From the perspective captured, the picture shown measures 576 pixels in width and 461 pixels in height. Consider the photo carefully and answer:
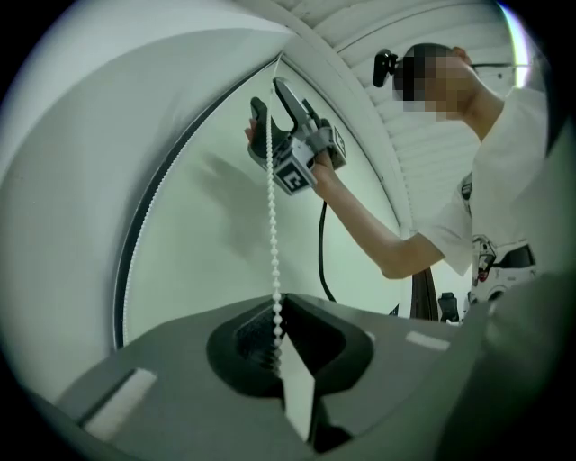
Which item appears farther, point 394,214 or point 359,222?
point 394,214

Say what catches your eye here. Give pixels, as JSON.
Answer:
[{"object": "chain", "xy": [272, 226]}]

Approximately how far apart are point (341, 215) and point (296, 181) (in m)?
0.12

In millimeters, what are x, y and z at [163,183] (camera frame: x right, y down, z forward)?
(-207, -78, 175)

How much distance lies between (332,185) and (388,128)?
1644mm

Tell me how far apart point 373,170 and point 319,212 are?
1357 millimetres

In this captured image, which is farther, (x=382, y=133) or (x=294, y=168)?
(x=382, y=133)

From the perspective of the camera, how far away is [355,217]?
9.85 inches

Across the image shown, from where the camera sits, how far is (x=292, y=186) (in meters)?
0.22

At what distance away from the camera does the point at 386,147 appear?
3.683 feet

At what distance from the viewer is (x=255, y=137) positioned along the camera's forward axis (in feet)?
0.66

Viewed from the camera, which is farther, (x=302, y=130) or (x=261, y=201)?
(x=261, y=201)

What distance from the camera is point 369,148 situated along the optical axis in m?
1.11

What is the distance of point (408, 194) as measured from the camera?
1.83 metres

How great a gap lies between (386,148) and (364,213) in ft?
4.97

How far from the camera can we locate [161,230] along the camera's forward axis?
165 mm

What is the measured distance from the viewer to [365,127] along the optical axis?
948 mm

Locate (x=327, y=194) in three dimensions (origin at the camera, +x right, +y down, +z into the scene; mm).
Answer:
(76, -68, 247)
